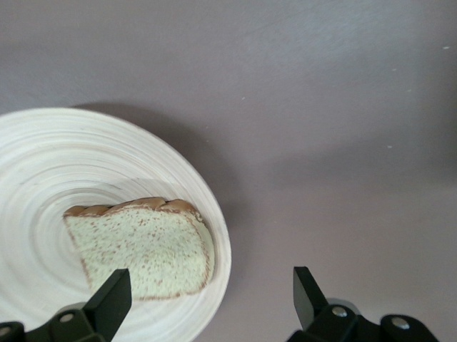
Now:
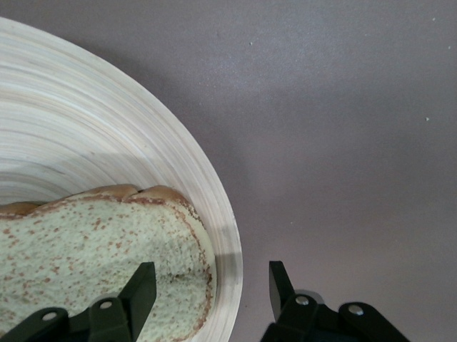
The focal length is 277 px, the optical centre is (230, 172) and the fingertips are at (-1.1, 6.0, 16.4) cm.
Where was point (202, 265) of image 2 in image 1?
[203, 250]
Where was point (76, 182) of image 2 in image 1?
[128, 194]
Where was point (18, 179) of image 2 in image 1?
[96, 192]
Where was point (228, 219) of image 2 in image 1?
[220, 222]
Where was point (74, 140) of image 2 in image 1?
[127, 171]
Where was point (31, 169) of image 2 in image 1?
[103, 186]
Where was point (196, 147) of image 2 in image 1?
[199, 180]
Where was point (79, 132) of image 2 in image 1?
[130, 166]
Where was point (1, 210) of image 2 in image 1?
[88, 211]
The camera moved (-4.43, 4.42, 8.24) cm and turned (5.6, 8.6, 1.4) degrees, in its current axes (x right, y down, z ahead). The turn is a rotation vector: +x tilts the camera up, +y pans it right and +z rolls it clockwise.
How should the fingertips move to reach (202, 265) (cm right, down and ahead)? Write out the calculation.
Same point in image 1: (203, 250)
Lens distortion: small
With the camera's turn undone = (203, 250) rotated by (-5.6, -8.6, -1.4) degrees = (161, 284)
Parallax in x = 161 − 202 = -41 px
Pixels from centre = 161 − 230 = -69 px
Depth = (focal length × move right − pixels from centre × move ahead) / parallax = (277 × (-4.43) − (-69) × 8.24) / (-41) = (-1227.11 − (-568.56)) / (-41) = -658.55 / (-41) = 16.1 cm
Right of the camera = (x − centre x) × depth / focal length = (202 − 230) × 16.1 / 277 = -1.6 cm
Down from the camera = (y − centre y) × depth / focal length = (265 − 172) × 16.1 / 277 = 5.4 cm
From the fingertips = (right, down, depth) − fingertips = (-1.6, 5.4, 16.1) − (-1.1, 6.0, 16.4) = (-0.5, -0.6, -0.3) cm
Would closing now pinch that exact spot? yes
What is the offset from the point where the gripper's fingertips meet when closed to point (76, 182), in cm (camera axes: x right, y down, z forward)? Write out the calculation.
Same point in image 1: (128, 194)
Lens distortion: small
With the camera's turn undone = (128, 194) rotated by (-5.6, -8.6, -1.4) degrees = (77, 227)
Parallax in y = 227 − 182 = 45 px
Pixels from centre = 227 − 172 = 55 px
Depth = (focal length × move down − pixels from centre × move ahead) / parallax = (277 × 4.42 − 55 × 8.24) / 45 = (1224.34 − 453.2) / 45 = 771.14 / 45 = 17.1 cm
Right of the camera = (x − centre x) × depth / focal length = (76 − 230) × 17.1 / 277 = -9.5 cm
Down from the camera = (y − centre y) × depth / focal length = (182 − 172) × 17.1 / 277 = 0.6 cm
From the fingertips = (right, down, depth) − fingertips = (-9.5, 0.6, 17.1) − (-1.1, 6.0, 16.4) = (-8.4, -5.4, 0.7) cm
Would closing now pinch that exact spot? no
